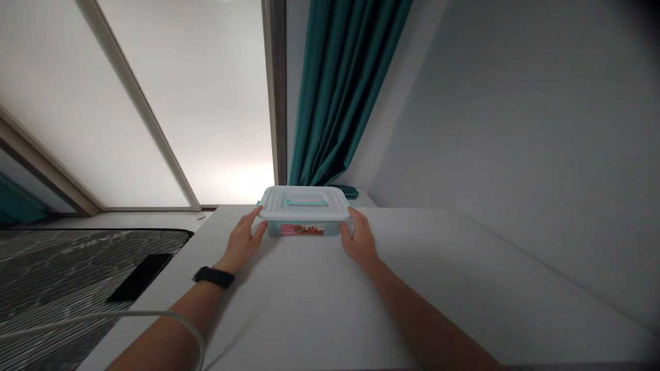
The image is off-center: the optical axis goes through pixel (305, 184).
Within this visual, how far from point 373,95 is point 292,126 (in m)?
0.46

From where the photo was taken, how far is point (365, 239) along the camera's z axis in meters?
0.36

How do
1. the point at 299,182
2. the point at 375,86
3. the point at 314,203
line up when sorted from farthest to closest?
the point at 299,182 > the point at 375,86 > the point at 314,203

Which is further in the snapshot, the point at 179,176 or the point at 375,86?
the point at 179,176

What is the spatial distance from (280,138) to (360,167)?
64.4 centimetres

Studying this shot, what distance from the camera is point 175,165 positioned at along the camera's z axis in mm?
1180

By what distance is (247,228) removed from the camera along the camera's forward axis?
0.35 m

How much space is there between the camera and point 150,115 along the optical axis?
36.18 inches

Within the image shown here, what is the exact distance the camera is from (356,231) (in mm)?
367

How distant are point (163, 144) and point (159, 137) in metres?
0.07

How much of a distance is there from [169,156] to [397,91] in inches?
60.21

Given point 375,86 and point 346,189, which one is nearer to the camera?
point 375,86

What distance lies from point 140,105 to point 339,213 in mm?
1262

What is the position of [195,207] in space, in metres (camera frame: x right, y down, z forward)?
(-1.039, 0.289, 1.526)

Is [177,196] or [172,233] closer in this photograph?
[172,233]

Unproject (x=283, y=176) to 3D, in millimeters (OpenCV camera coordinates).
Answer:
(-156, -83, 1193)

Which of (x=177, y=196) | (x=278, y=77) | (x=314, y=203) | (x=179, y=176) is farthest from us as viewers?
(x=177, y=196)

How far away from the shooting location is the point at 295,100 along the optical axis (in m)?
0.86

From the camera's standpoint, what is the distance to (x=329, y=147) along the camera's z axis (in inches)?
37.19

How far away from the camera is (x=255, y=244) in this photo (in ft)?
1.13

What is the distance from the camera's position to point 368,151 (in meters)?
1.15

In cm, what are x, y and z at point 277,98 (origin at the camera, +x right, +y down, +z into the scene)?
(-14.3, -60.7, 84.6)

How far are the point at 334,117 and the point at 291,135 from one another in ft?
0.99
